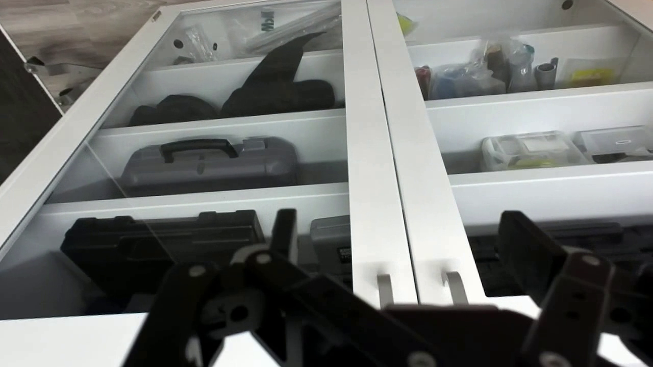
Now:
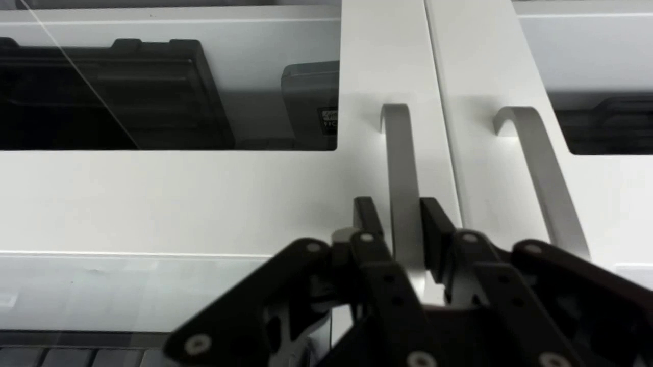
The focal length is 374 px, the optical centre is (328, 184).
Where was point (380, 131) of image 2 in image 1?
[376, 289]
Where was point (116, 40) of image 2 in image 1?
[200, 212]
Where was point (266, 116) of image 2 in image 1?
[298, 251]
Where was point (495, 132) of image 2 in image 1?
[443, 285]
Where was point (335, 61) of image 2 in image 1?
[347, 215]
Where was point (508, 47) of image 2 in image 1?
[450, 225]
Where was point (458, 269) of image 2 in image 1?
on the gripper
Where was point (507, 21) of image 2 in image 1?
[450, 206]
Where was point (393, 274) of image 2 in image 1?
on the gripper
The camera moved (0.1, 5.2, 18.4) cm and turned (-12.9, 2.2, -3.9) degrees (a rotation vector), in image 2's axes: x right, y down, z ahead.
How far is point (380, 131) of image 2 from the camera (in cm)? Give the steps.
Same point in image 1: (376, 289)
Lens distortion: small
Corrected for the turn = (376, 289) rotated by (12.9, -2.2, 3.9) degrees = (356, 204)
Disparity in y = 204 - 131 = 73 px
Pixels from centre = 204 - 184 = 20 px
Depth = (focal length · move down - pixels from centre · move ahead) / disparity = (374 · 5.2 - 20 · 18.4) / 73 = (1944.8 - 368) / 73 = 1576.8 / 73 = 21.6 cm
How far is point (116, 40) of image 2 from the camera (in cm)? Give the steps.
Same point in image 1: (200, 212)
Lens distortion: small
Corrected for the turn = (200, 212) rotated by (12.9, -2.2, 3.9) degrees = (183, 118)
Disparity in y = 118 - 40 = 78 px
Pixels from centre = 118 - 184 = -66 px
Depth = (focal length · move down - pixels from centre · move ahead) / disparity = (374 · 5.2 - (-66) · 18.4) / 78 = (1944.8 - (-1214.4)) / 78 = 3159.2 / 78 = 40.5 cm
